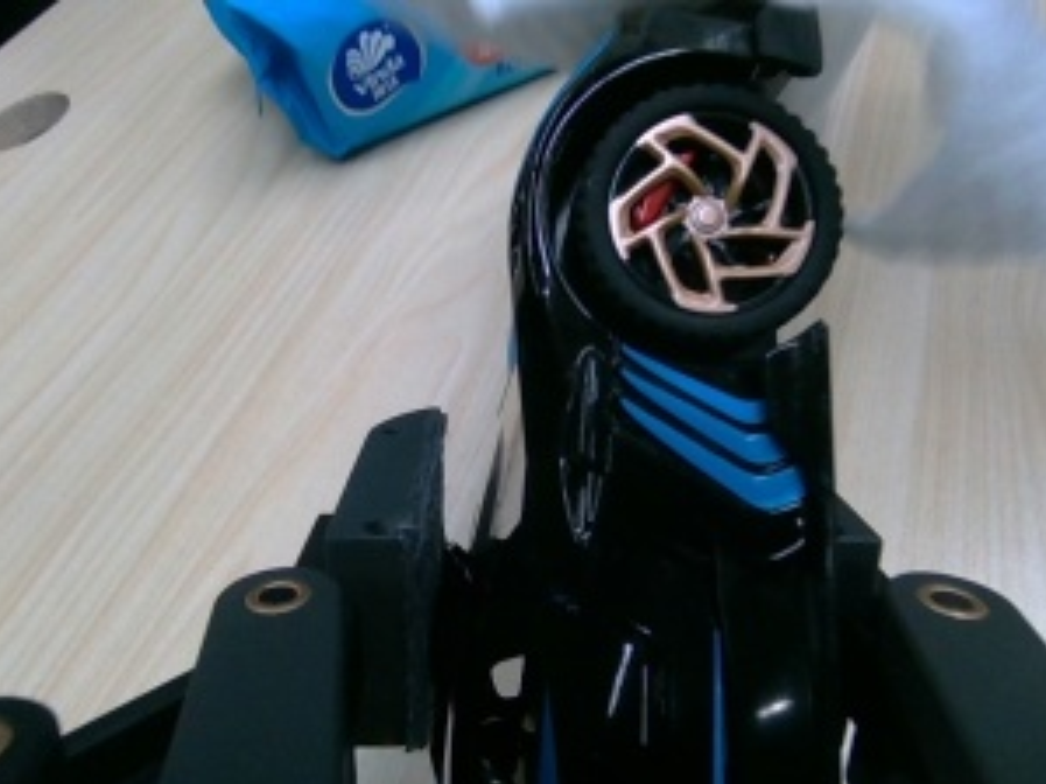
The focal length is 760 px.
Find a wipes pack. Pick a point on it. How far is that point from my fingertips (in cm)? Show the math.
Where the fingertips would meet: at (565, 470), depth ≈ 11.4 cm
Wipes pack: at (358, 71), depth ≈ 26.6 cm
Ahead = object depth − fingertip depth = 26.6 − 11.4 = 15.2 cm
Right of the fingertips ≈ -5.9 cm
Down from the fingertips ≈ -13.0 cm
Straight-line distance = √(ahead² + right² + down²) = √(15.2² + (-5.9)² + (-13.0)²) = 20.9 cm
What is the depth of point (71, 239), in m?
0.30
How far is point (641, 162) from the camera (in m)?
0.09
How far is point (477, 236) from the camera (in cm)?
25.6
